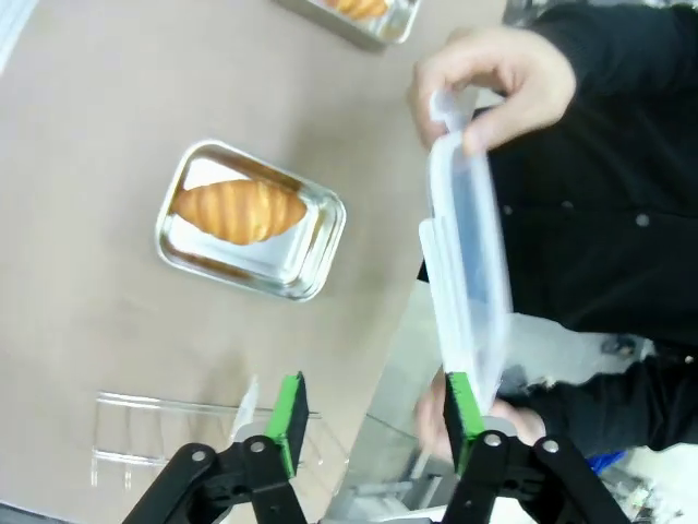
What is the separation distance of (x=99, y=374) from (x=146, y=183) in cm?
22.4

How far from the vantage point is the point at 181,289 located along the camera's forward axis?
1.365ft

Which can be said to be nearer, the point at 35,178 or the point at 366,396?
the point at 35,178

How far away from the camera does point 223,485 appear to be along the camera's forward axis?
9.6 centimetres

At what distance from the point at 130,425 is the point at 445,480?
2194 mm

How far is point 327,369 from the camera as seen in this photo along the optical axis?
0.526m

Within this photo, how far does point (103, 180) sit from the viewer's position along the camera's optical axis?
1.154 ft

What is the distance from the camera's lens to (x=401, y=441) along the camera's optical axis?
190.1 centimetres

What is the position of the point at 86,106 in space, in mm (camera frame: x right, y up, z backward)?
(-274, 173, -324)

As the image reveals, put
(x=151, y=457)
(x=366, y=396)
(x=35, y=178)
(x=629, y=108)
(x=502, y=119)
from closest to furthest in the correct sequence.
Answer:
(x=502, y=119)
(x=35, y=178)
(x=629, y=108)
(x=151, y=457)
(x=366, y=396)

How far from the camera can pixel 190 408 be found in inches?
17.44

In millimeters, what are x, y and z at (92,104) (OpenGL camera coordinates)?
(-268, 175, -326)

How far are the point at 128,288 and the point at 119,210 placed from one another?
86mm

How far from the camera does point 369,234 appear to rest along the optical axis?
51.5 cm

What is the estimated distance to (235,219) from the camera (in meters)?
0.390

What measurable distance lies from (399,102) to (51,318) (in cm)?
50.6

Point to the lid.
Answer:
(469, 284)

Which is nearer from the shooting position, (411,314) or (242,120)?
(242,120)
